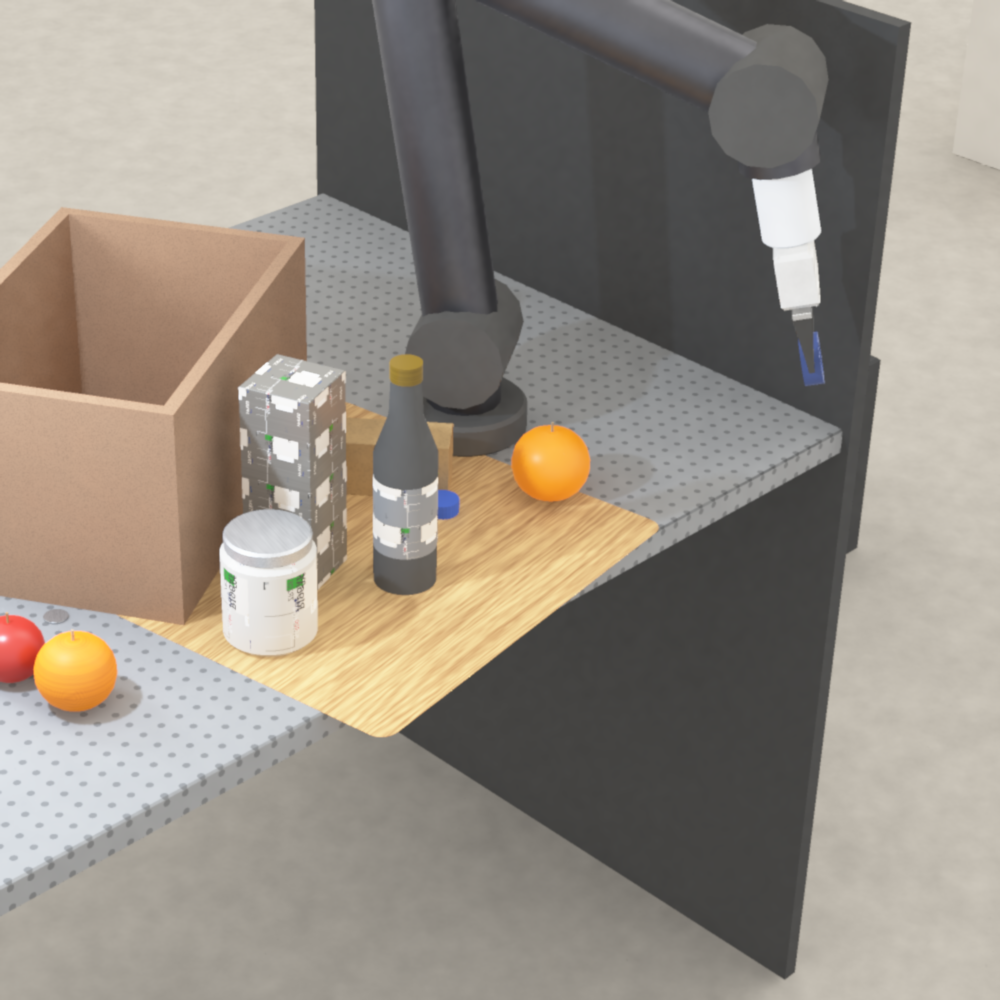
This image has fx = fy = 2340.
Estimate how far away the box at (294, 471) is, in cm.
220.4
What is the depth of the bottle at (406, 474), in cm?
212.1
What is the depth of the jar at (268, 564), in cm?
210.0
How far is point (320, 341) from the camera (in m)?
2.629
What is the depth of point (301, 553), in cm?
205.9
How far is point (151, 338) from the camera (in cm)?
242.9
